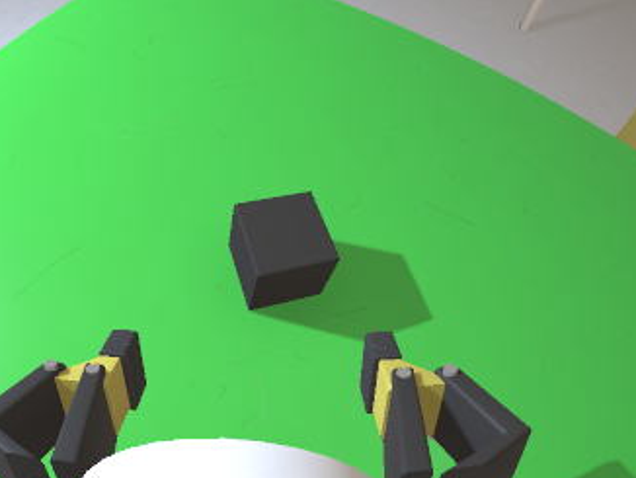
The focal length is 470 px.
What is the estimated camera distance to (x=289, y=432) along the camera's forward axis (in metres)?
0.253

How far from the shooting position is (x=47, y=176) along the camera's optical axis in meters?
0.300

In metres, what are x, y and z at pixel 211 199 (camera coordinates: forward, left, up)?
(0.323, 0.074, 0.027)

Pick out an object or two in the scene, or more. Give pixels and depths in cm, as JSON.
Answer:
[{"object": "block", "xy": [281, 248], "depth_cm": 25.9}]

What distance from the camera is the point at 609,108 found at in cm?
174.2

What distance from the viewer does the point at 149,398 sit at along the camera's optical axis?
0.244 meters

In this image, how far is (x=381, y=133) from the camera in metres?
0.397

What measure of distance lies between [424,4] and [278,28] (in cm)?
164.2

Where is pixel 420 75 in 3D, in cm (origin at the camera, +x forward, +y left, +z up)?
(46.0, -10.8, 16.6)

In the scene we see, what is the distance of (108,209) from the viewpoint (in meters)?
0.299

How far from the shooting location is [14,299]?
250mm

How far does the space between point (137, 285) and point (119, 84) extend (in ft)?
0.626

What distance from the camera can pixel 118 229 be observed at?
0.964 ft
